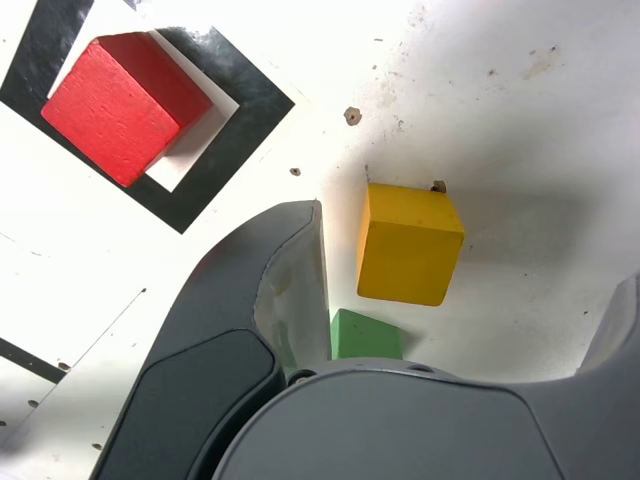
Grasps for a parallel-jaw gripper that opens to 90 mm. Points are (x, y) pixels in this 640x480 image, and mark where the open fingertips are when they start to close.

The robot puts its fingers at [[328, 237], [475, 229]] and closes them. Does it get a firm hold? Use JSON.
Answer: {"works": true}

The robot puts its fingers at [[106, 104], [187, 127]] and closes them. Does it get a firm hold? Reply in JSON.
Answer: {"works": false, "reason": "too_narrow"}

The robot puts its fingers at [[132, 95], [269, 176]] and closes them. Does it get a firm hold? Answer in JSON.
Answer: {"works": false, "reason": "finger_hits_object"}

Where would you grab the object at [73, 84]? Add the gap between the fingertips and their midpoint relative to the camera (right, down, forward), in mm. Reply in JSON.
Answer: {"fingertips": [[76, 45], [229, 122]], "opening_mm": 69, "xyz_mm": [-69, -67, 167]}

